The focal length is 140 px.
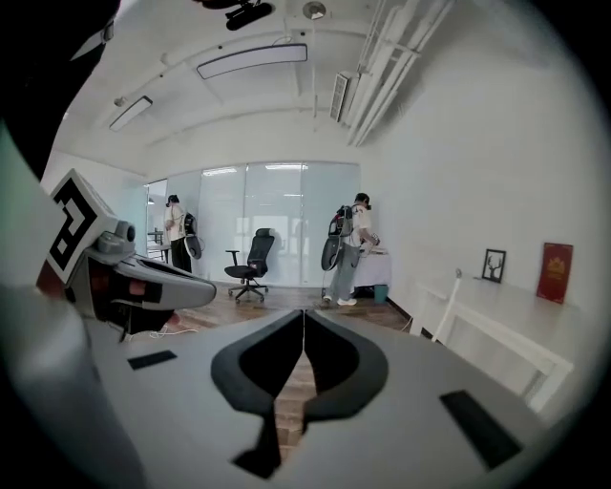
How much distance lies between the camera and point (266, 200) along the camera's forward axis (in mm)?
2515

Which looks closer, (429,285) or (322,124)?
(429,285)

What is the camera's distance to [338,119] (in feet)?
6.149

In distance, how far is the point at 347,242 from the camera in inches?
65.70

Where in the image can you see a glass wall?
[276, 219]

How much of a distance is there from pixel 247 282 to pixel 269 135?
2.736m

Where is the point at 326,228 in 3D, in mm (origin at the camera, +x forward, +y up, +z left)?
(2500, 216, -353)

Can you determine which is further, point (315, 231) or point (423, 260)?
point (315, 231)

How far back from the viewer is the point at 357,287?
2.051 m

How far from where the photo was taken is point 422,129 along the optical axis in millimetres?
1052

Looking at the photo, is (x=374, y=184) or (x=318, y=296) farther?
(x=374, y=184)

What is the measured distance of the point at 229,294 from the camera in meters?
2.079

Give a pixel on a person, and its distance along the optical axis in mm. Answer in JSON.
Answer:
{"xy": [351, 244], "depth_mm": 1660}

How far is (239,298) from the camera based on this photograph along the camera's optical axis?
78.20 inches

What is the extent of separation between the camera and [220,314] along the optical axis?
150.9cm

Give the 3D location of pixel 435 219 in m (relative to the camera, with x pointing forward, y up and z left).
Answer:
(1.073, 0.204, -1.213)

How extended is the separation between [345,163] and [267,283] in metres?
2.630

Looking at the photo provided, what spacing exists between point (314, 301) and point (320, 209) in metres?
1.511

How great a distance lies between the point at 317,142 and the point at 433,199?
2.195 meters
